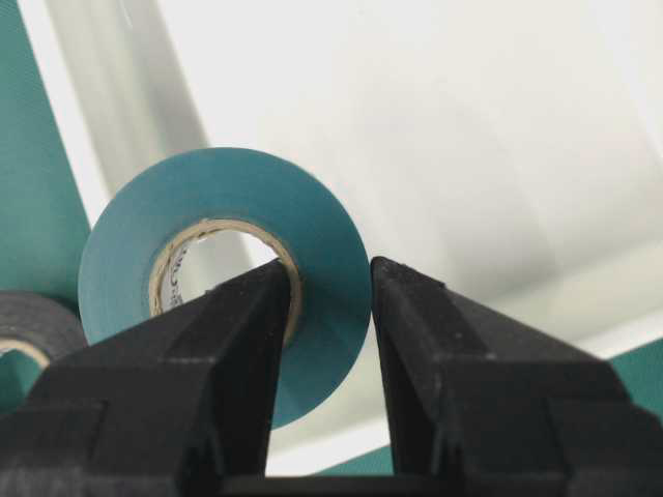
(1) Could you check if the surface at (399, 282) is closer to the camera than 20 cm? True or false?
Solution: true
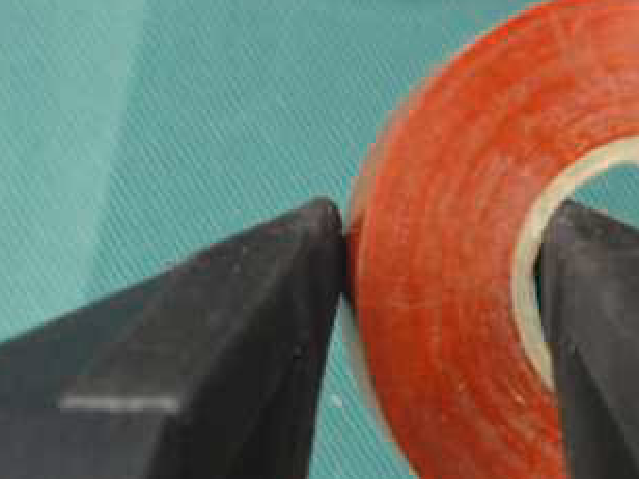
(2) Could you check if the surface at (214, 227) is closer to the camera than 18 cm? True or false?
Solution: false
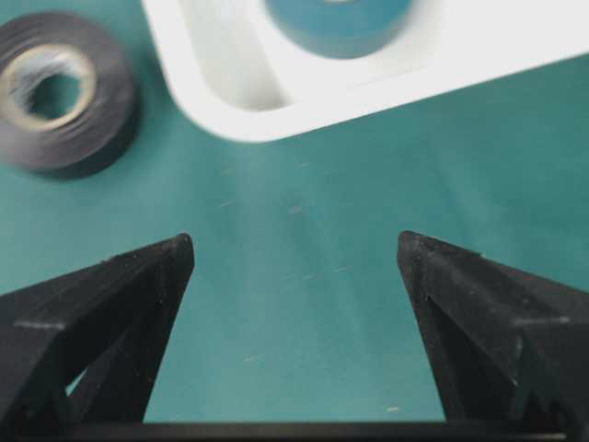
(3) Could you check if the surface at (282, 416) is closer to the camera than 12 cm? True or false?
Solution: false
